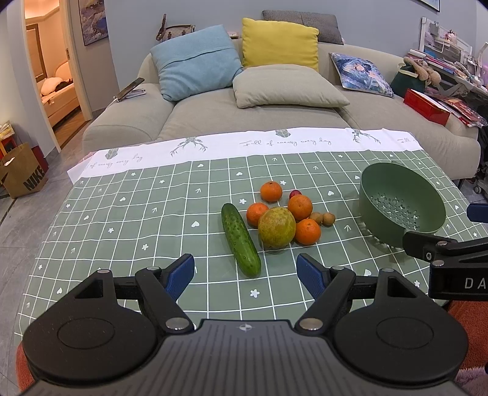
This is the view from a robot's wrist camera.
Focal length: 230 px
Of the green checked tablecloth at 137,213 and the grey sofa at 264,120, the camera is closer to the green checked tablecloth.
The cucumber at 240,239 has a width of 1.5in.
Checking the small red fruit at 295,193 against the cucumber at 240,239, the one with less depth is the cucumber.
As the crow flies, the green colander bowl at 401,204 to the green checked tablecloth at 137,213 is 23.3in.
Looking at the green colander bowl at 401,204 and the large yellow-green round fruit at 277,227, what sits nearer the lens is the large yellow-green round fruit.
